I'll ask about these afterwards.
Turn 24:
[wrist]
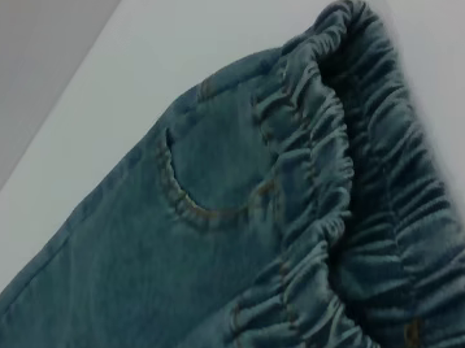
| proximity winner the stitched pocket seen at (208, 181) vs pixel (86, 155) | stitched pocket seen at (208, 181) |
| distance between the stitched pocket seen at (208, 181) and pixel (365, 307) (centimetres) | 11 |
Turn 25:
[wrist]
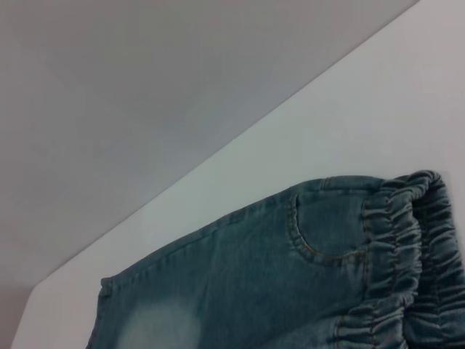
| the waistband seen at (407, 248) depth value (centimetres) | 26 |
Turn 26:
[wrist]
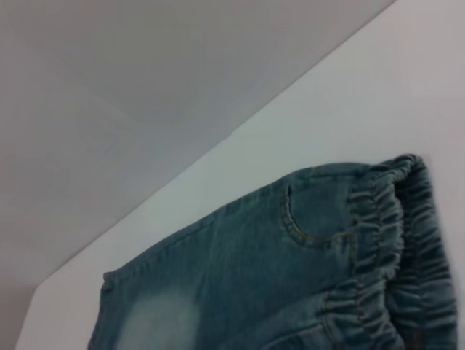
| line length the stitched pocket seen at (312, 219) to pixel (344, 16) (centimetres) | 20 |
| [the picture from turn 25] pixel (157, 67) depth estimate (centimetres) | 44 |
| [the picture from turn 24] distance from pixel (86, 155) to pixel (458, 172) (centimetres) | 28 |
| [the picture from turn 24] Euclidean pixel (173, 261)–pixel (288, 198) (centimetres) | 9 |
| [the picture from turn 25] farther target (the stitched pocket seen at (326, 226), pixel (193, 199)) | pixel (193, 199) |
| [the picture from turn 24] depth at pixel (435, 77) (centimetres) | 25 |
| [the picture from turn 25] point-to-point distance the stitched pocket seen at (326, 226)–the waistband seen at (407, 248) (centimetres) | 8 |
